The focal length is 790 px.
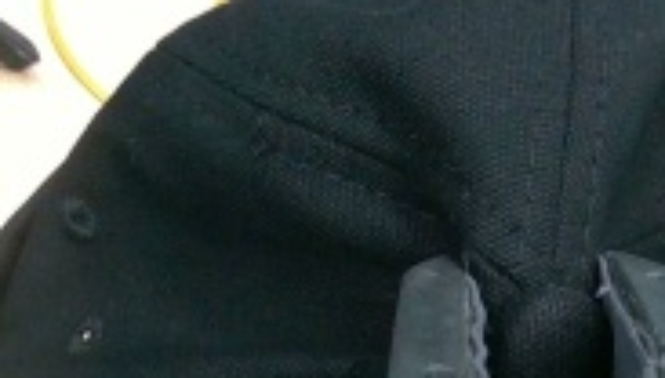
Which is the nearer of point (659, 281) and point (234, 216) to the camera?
point (659, 281)

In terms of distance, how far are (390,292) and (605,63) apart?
0.155 ft

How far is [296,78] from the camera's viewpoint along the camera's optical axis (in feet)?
0.414

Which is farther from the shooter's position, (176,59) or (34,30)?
(34,30)

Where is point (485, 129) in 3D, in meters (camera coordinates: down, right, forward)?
(-0.008, 0.021, 0.107)

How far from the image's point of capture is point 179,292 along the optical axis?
0.137m

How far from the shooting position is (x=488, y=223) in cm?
10.3

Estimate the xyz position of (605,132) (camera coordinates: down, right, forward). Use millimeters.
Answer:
(-8, 39, 110)

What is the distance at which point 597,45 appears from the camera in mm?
118

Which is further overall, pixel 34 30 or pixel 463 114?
pixel 34 30

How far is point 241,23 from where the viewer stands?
13.7cm

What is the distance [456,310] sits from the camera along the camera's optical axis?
0.089 m

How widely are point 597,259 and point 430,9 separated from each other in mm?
47

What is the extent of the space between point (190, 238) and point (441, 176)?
0.156 ft

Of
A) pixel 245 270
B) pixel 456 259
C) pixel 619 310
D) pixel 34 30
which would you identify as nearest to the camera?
pixel 619 310

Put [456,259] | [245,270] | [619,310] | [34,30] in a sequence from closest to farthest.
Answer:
1. [619,310]
2. [456,259]
3. [245,270]
4. [34,30]

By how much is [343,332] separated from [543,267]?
1.40 inches

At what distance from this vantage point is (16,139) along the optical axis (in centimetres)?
49.2

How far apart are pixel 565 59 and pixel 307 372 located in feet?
0.202

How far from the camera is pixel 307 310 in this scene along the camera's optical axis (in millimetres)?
125

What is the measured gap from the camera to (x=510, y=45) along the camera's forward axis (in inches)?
4.60

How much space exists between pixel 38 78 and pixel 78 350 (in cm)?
40.5

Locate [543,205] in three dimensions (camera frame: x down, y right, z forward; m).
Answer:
(0.002, 0.028, 0.103)
